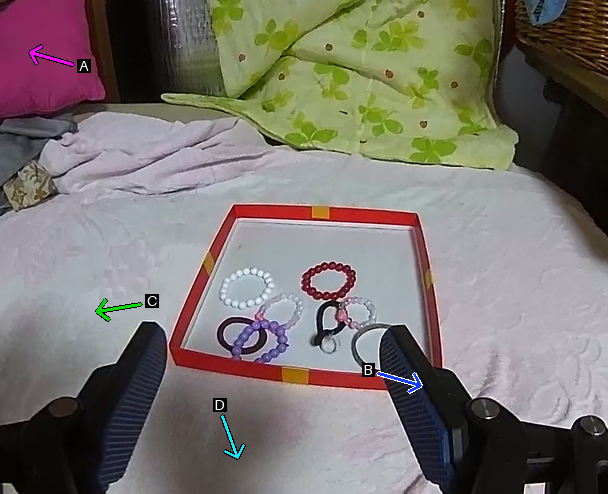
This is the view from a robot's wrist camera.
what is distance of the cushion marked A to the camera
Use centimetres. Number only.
67.8
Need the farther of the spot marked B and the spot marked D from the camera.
spot marked D
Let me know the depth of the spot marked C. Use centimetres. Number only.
43.2
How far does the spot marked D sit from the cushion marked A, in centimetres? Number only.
93.0
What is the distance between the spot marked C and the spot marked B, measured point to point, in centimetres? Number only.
44.4
